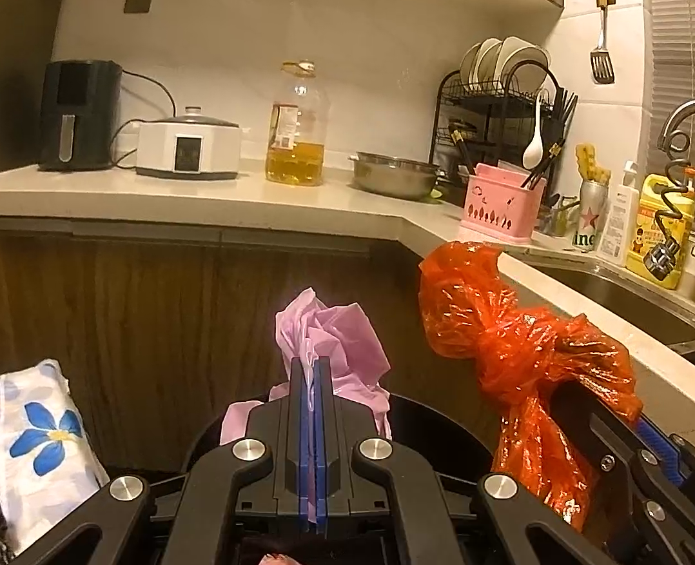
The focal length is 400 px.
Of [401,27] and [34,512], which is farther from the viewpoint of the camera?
[401,27]

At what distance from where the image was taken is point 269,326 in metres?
0.790

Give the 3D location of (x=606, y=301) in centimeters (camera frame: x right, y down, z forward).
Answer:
(56.4, 4.3, 73.3)

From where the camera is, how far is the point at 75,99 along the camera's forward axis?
30.15 inches

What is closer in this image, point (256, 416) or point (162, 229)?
point (256, 416)

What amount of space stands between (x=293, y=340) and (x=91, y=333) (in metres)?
0.747

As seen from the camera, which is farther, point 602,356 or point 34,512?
point 34,512

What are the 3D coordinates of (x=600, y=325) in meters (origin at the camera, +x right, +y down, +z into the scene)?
(0.256, 0.044, 0.342)

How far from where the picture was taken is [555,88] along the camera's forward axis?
969 millimetres

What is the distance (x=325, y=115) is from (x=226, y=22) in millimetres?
466

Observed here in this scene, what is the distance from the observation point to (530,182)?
687 mm

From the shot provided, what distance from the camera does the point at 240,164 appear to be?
1124mm

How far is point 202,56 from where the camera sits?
40.22 inches

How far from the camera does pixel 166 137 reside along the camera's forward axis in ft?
2.649

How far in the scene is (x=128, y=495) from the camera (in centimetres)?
6.1

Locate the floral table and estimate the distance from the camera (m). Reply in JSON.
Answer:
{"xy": [11, 421], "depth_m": 0.274}

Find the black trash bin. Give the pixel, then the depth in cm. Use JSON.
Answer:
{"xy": [449, 444], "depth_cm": 30.9}

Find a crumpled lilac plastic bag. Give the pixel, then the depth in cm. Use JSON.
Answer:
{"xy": [336, 334], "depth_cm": 13.6}

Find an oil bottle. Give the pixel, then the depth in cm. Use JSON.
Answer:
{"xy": [294, 134], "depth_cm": 98.0}

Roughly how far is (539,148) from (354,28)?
0.707 m

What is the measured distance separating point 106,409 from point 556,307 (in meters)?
0.886
